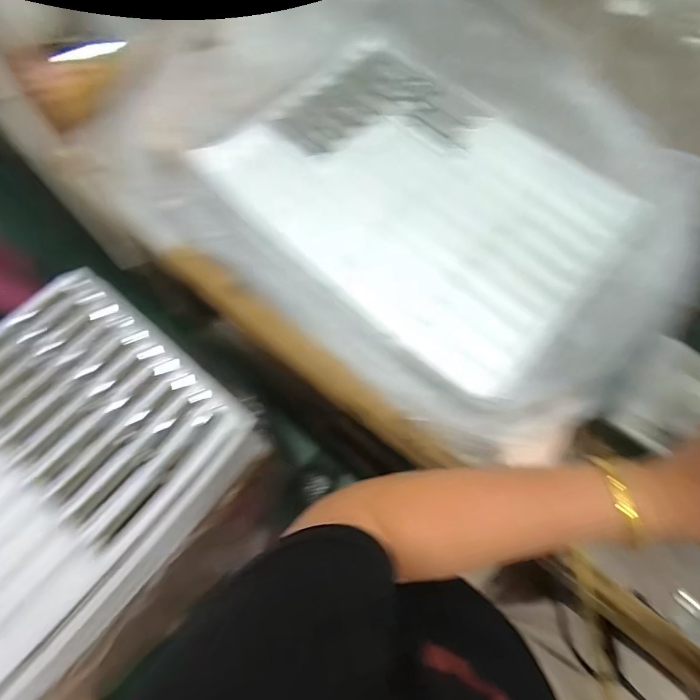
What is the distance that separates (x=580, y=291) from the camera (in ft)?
1.384

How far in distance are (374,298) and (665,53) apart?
2.273 ft

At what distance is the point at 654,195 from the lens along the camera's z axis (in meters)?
0.461

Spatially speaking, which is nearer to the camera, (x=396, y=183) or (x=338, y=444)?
(x=396, y=183)

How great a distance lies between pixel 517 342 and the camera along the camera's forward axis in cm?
40.7

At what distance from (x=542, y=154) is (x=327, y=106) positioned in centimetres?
27.1

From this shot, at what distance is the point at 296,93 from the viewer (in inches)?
20.38

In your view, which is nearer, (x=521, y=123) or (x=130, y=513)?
(x=130, y=513)

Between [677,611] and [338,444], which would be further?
[338,444]

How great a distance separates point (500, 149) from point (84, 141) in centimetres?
54.7

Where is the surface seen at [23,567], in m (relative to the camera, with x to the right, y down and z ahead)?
(-0.332, 0.221, 0.416)

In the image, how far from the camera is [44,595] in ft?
1.340

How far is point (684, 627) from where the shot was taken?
374mm

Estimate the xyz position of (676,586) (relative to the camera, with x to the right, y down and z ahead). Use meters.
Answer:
(0.307, 0.222, 0.384)

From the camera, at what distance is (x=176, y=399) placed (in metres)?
0.482

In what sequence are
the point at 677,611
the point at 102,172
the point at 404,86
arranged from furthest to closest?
1. the point at 102,172
2. the point at 404,86
3. the point at 677,611

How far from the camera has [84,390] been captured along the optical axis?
0.485 meters

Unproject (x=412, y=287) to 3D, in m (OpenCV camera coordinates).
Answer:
(0.067, -0.067, 0.437)

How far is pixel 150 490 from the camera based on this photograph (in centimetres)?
45.0

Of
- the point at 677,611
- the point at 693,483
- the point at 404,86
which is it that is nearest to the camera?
the point at 693,483

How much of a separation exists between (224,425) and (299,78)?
44.6cm

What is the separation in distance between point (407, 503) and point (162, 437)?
12.16 inches

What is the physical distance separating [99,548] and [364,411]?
309 millimetres
